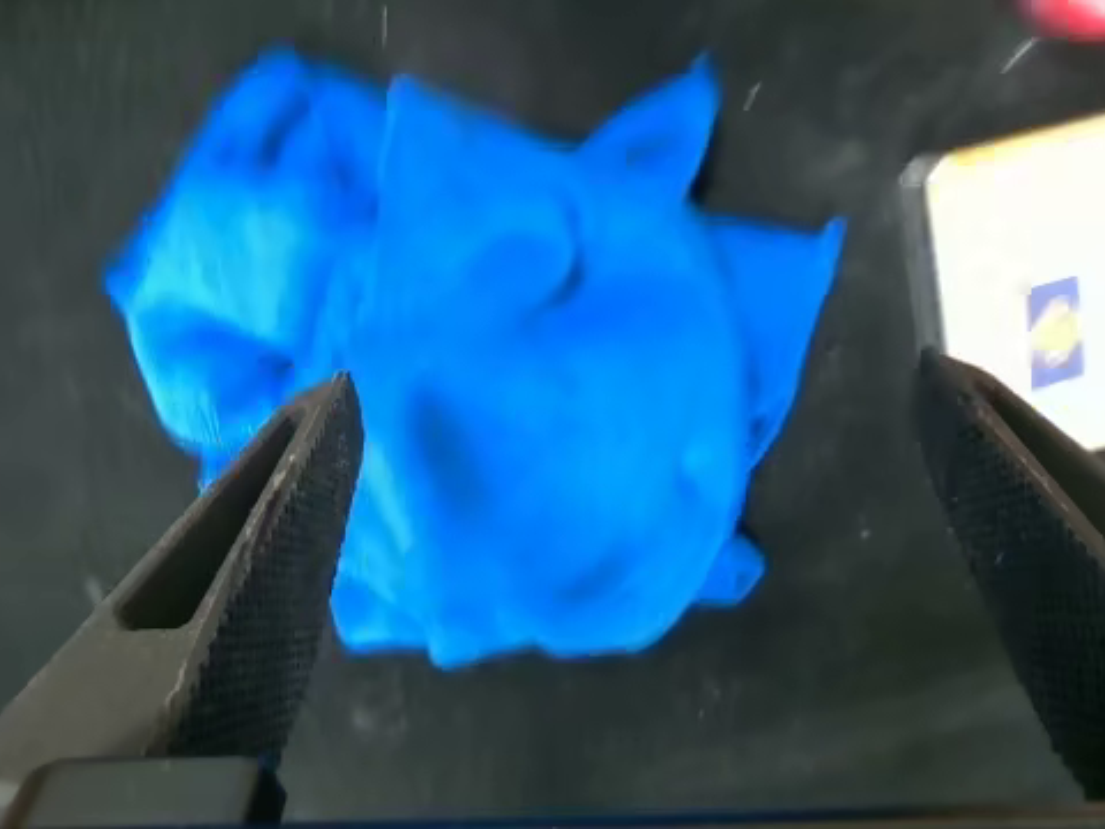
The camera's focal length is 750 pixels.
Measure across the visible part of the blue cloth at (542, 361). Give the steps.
Physical size ≈ 18.1 cm
Edge pixels: (137, 355), (800, 366)
Size in the image = sqrt((800 - 137)^2 + (366 - 355)^2) = 663 px
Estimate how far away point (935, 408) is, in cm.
11.2
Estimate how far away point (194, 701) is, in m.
0.068
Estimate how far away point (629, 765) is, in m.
0.262
